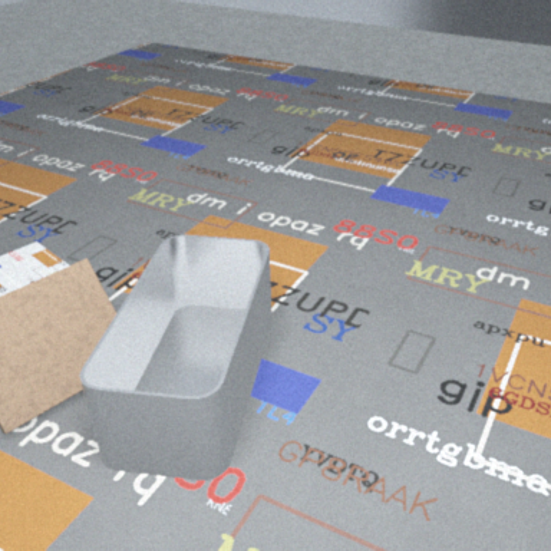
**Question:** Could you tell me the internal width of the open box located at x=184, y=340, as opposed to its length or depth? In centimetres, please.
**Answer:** Around 7.4 cm.

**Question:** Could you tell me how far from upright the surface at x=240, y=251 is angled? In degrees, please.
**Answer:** Around 0°.

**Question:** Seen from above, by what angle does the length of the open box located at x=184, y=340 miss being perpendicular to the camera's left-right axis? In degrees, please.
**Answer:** Around 11°.

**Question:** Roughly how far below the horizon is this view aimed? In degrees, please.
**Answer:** Around 34°.

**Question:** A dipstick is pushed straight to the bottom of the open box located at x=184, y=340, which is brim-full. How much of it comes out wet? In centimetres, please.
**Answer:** Around 6.3 cm.

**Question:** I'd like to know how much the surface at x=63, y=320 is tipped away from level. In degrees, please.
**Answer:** Around 52°.

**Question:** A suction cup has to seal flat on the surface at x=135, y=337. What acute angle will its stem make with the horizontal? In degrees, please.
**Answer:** Around 0°.

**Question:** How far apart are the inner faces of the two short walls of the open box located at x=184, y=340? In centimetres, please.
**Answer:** Around 15.7 cm.

